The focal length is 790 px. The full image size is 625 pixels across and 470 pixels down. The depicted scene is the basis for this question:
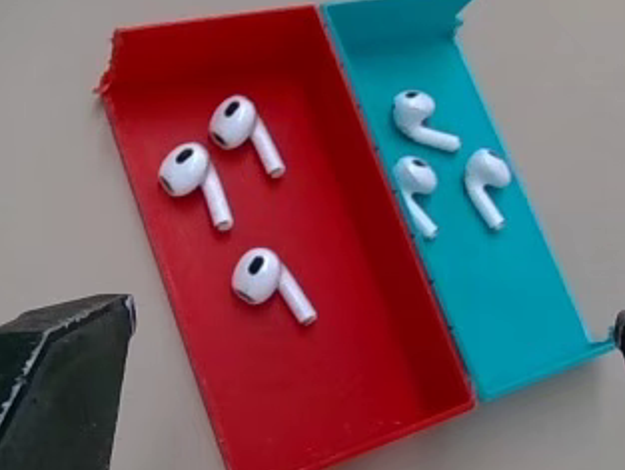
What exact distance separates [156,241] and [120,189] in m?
0.023

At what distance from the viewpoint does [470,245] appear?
295mm

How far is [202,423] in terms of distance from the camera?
0.800 feet

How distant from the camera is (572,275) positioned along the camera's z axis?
304 millimetres

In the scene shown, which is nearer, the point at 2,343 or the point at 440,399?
the point at 2,343

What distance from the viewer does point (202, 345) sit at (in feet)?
0.825

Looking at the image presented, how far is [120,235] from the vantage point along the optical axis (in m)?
0.260

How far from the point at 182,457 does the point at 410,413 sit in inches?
2.97

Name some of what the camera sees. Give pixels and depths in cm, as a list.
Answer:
- earbuds [186, 171]: 26.0 cm
- red tray [356, 379]: 26.0 cm
- blue tray [526, 319]: 28.9 cm

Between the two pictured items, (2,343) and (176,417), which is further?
(176,417)

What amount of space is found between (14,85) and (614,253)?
0.761 ft

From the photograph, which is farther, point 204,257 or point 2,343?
point 204,257

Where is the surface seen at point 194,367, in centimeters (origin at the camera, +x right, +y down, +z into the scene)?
(-3.7, 4.1, 24.8)

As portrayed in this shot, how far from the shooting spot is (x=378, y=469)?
0.253 metres

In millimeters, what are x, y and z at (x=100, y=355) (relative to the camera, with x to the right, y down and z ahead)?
(-24, 13, 88)

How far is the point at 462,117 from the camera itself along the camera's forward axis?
317mm

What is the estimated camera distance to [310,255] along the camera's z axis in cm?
27.3

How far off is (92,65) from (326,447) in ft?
0.502
